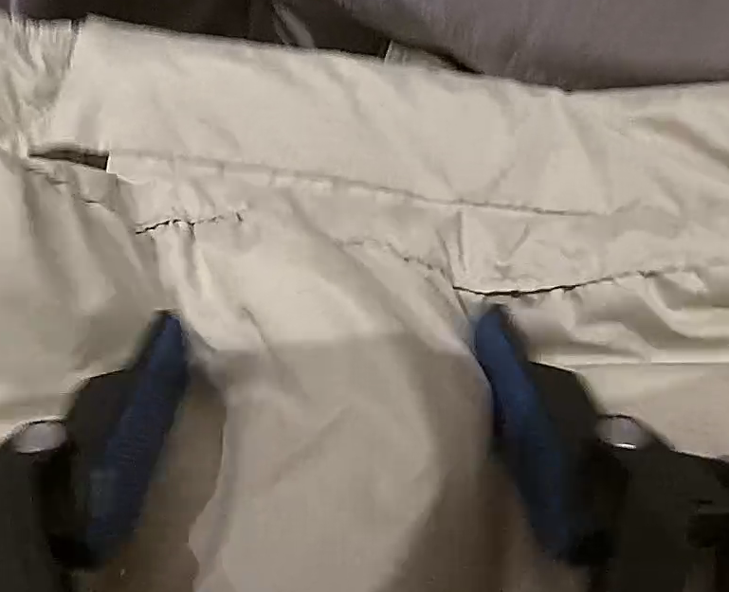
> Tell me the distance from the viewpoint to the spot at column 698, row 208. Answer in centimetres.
That's 12.2 cm.
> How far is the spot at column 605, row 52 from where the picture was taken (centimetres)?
The depth is 15.5 cm.
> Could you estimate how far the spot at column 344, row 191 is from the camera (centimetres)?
Its depth is about 12.9 cm.
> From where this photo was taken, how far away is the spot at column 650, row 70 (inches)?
I'd estimate 6.0 in.
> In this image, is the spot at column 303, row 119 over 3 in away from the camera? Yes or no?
yes
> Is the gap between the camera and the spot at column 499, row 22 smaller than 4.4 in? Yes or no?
no
